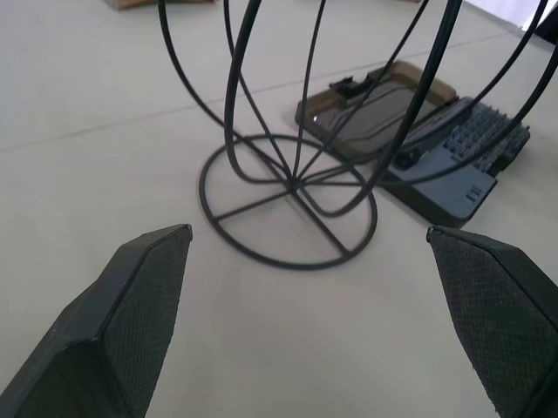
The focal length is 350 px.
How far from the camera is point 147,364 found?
69mm

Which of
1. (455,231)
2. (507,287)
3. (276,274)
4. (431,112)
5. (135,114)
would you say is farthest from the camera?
(431,112)

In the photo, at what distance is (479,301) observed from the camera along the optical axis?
0.253 ft

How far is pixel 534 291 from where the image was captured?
0.208 ft

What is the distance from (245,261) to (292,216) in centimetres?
5.0

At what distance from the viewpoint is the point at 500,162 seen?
1.036 feet

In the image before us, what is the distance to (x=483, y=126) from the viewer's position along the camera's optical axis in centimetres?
35.0

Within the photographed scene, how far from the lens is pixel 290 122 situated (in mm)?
314

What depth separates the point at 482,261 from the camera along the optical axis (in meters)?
0.076

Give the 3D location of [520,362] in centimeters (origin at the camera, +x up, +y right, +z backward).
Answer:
(-2.9, 4.5, -6.4)

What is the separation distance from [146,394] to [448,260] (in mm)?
79

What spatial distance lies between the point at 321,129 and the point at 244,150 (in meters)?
0.075

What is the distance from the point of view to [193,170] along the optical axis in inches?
9.79

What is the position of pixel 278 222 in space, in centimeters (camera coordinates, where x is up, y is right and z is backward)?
(-0.8, -0.1, -23.2)

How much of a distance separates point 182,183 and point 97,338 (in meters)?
0.192

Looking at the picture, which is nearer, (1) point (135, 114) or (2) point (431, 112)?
(1) point (135, 114)

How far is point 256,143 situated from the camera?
0.927 ft

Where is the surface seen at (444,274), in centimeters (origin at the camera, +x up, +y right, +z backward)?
(-1.8, 4.5, -9.5)

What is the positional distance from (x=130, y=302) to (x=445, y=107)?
39.9 centimetres

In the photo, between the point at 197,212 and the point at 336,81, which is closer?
the point at 197,212

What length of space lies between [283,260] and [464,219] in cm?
14.1

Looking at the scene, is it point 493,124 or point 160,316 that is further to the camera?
point 493,124

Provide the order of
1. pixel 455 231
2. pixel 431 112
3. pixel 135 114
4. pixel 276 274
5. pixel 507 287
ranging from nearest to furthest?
pixel 507 287
pixel 455 231
pixel 276 274
pixel 135 114
pixel 431 112
